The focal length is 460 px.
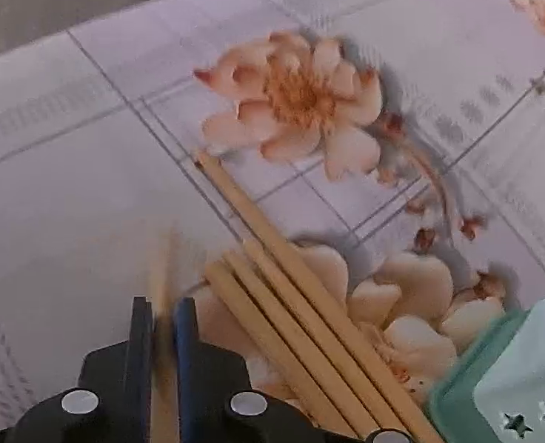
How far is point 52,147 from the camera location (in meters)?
0.13

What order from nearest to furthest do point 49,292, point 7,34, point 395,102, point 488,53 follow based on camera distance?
point 49,292, point 395,102, point 488,53, point 7,34

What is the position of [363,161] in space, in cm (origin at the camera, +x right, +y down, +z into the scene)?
(3.0, -1.9, 14.6)

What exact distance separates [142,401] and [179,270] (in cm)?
4.8

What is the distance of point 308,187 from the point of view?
0.14 meters

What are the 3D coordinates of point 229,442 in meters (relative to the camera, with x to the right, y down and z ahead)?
(-0.006, 0.039, 0.073)

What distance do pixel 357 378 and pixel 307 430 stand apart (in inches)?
1.67

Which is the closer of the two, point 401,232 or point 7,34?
point 401,232

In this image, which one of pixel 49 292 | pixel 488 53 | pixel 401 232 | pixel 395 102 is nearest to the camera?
pixel 49 292

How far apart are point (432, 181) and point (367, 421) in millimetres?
80

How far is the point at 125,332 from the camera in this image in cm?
11.1

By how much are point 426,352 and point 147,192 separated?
0.09m

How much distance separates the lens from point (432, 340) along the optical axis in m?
0.12

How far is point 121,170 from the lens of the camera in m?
0.13

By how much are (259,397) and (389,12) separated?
0.19m

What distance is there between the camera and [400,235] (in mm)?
135

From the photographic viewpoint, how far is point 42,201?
4.78 inches

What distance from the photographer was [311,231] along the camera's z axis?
0.13 metres

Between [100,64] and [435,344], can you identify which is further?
[100,64]

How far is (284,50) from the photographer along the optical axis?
0.17 meters

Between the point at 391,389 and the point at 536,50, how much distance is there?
0.696 ft

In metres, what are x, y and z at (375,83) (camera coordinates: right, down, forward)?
(0.041, -0.052, 0.167)

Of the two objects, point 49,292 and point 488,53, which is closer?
point 49,292
